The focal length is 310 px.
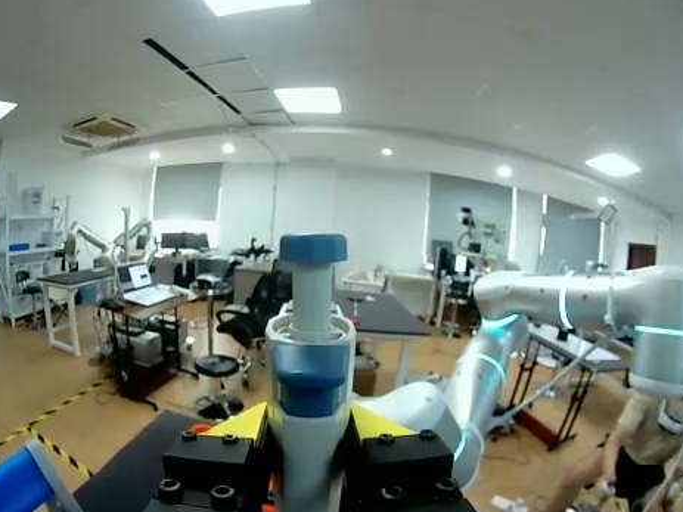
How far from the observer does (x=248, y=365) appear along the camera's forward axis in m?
2.462

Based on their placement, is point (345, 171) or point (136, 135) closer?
point (136, 135)

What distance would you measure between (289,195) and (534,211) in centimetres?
449.6

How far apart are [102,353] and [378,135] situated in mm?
3831

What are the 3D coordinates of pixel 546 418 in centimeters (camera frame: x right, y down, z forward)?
(182.9, 130.6, 201.3)

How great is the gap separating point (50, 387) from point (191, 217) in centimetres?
417.8

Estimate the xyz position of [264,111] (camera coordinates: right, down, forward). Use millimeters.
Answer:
(-818, -1663, 3221)

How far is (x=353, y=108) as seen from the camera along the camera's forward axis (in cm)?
306.8

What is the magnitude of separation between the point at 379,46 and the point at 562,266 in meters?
4.518

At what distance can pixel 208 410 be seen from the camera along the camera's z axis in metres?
1.810

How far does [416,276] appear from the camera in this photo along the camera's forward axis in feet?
16.260

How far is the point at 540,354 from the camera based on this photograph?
11.422 feet

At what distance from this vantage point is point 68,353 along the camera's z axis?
2131 mm

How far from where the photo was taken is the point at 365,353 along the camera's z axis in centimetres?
269.5

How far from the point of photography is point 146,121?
310.0cm

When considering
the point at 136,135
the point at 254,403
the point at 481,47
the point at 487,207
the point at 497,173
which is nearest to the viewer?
the point at 481,47

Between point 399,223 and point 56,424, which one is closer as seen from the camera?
point 56,424

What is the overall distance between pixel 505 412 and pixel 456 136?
303.8 cm

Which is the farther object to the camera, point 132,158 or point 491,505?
point 132,158

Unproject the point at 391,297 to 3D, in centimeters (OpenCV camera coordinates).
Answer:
(46.1, 37.0, 282.4)

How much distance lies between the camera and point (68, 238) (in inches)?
75.58

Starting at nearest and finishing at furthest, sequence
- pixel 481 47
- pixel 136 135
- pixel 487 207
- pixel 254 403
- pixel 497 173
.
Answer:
pixel 481 47 < pixel 254 403 < pixel 136 135 < pixel 497 173 < pixel 487 207

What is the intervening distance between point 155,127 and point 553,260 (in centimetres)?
676.4
